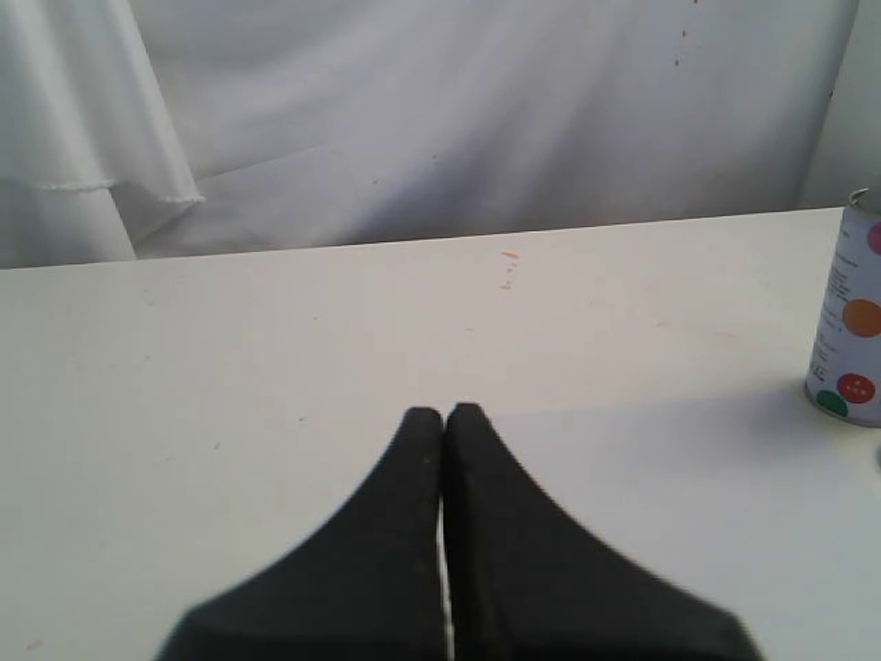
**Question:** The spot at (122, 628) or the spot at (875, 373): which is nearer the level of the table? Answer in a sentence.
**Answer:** It's the spot at (122, 628).

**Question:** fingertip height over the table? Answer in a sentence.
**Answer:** I'd estimate 7.7 inches.

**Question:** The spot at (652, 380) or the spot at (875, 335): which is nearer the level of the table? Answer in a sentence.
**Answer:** It's the spot at (652, 380).

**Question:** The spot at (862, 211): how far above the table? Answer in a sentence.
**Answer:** It's 5.3 inches up.

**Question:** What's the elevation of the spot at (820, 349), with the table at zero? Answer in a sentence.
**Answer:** It's 1.6 inches up.

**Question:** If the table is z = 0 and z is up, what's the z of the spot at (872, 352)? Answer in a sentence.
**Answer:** It's 2.2 inches up.

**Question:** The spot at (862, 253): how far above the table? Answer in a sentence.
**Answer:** It's 4.5 inches up.

